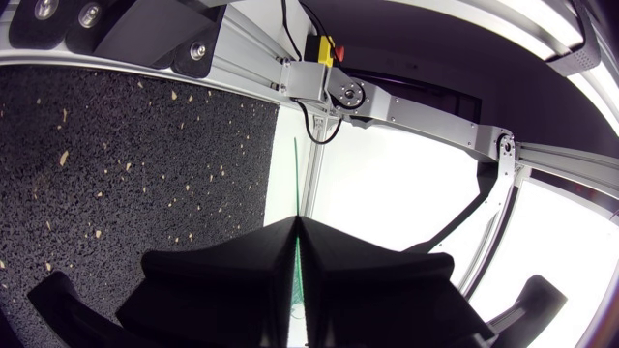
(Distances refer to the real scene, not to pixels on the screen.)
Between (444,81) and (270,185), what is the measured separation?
114.36 inches

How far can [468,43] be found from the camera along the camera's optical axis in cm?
141.8

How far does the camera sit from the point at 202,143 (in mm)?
210

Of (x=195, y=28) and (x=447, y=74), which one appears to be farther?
(x=447, y=74)

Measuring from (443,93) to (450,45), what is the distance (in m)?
0.800

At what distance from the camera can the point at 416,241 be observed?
71.0cm

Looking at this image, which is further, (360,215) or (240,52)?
(360,215)

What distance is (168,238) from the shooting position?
0.178m

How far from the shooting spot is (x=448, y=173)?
2.128 ft

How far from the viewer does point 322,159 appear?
756 millimetres

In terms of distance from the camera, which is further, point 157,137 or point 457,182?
point 457,182

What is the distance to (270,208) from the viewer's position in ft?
1.556

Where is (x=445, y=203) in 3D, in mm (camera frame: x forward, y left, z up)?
(663, -525, -146)

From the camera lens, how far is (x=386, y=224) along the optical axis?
2.415 feet

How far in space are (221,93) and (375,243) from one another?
2.460 ft

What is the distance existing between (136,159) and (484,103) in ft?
11.081

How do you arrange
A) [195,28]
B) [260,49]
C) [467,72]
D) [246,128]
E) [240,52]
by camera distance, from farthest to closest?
[467,72]
[246,128]
[260,49]
[240,52]
[195,28]

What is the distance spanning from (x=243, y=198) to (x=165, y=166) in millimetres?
163

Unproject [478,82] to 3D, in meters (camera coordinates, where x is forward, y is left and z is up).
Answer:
(2.118, -2.425, 1.100)

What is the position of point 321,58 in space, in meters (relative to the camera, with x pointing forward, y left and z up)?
(0.471, -0.049, 0.244)

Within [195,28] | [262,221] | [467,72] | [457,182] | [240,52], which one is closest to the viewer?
[195,28]

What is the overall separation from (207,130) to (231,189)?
0.325 ft

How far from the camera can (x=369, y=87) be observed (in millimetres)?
297
